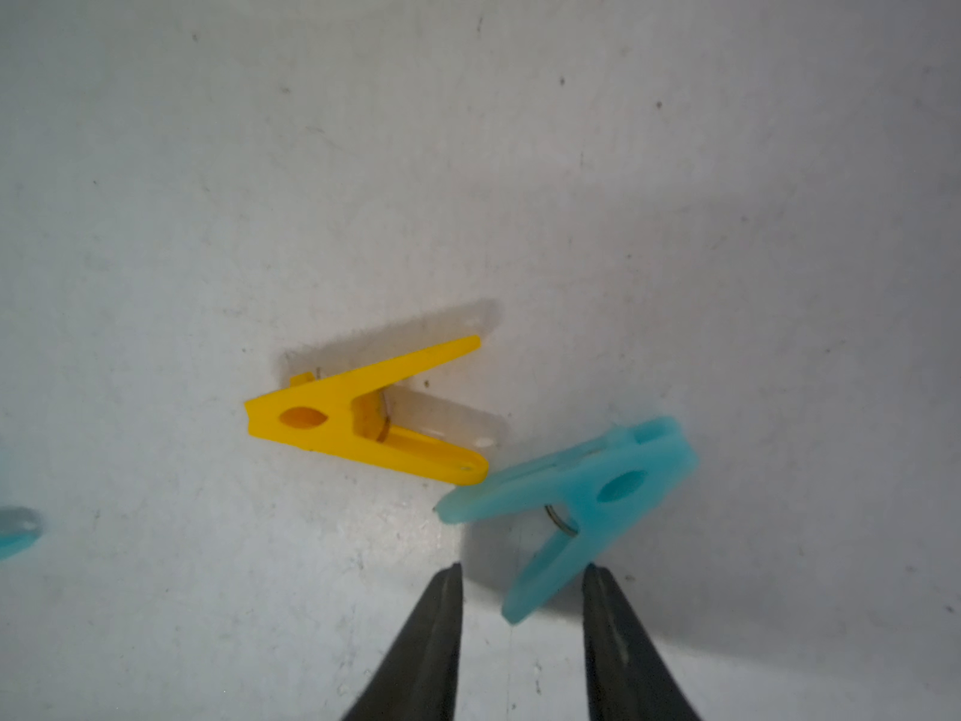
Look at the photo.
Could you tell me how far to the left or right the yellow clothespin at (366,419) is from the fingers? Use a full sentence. Taken left-right from the claw, the yellow clothespin at (366,419) is located 37 millimeters to the left.
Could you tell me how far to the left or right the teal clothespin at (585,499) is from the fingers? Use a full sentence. Taken left-right from the claw, the teal clothespin at (585,499) is located 13 millimeters to the right.
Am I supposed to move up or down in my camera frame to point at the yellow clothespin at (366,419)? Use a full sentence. The gripper, to aim squarely at the yellow clothespin at (366,419), must move in the image up.
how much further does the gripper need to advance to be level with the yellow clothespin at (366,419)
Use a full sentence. For the fingertips to be even with the yellow clothespin at (366,419), the arm must advance 13 millimeters.
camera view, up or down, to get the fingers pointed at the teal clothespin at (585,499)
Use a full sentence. As shown by the wrist cam, the gripper reaches the teal clothespin at (585,499) in aim by moving up.
